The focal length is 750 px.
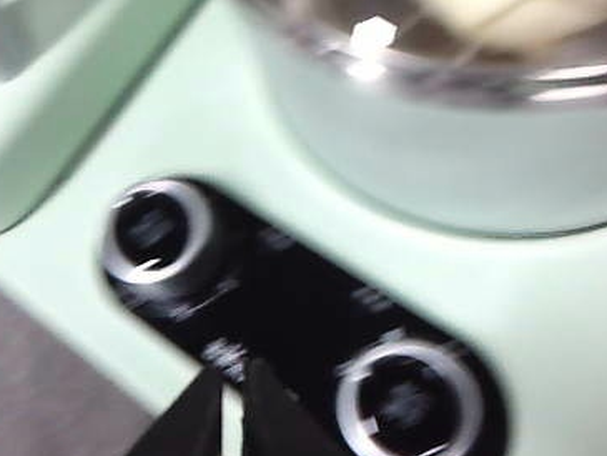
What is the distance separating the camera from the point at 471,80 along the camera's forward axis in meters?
0.145

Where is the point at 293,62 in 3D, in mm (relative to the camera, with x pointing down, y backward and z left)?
(-38, -170, 2)

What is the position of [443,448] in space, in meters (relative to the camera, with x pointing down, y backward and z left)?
(0.053, -0.187, -0.033)

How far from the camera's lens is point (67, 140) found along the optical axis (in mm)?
242

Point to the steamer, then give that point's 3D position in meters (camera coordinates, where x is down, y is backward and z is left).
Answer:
(481, 145), at (-0.018, -0.166, -0.038)

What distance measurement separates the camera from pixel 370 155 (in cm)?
19.6

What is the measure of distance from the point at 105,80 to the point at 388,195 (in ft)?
0.332

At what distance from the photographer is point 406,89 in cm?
15.1

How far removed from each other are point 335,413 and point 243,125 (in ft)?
0.318

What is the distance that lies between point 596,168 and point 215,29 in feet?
0.454

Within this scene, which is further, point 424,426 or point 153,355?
point 153,355

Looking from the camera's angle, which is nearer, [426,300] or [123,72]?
[426,300]

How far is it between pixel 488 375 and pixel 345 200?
0.214ft

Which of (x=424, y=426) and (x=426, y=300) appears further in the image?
(x=426, y=300)

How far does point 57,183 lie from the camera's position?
249 mm

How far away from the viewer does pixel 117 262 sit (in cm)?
21.4

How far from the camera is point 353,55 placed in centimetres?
15.1

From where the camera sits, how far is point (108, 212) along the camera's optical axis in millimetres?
219
